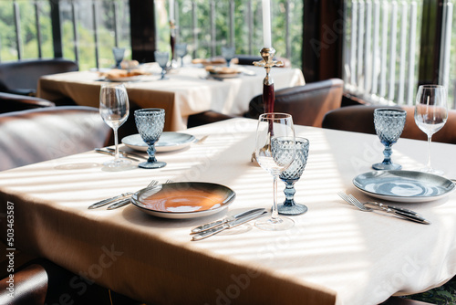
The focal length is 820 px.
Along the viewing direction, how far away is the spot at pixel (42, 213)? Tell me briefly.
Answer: 1.66 m, roughly.
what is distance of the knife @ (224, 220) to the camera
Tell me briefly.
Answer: Maybe 1.51 m.
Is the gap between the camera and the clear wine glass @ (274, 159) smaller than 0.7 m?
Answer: no
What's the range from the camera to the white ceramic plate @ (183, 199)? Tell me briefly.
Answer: Somewhere near 1.62 m.
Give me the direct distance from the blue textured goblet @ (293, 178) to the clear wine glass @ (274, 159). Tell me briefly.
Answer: Around 0.10 m, point to point.
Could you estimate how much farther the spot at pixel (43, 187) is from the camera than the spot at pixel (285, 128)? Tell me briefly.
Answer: Estimated 0.23 m.
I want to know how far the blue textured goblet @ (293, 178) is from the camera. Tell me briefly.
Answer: Roughly 1.56 m from the viewpoint.
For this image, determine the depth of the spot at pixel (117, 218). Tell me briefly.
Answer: 1.54 m.
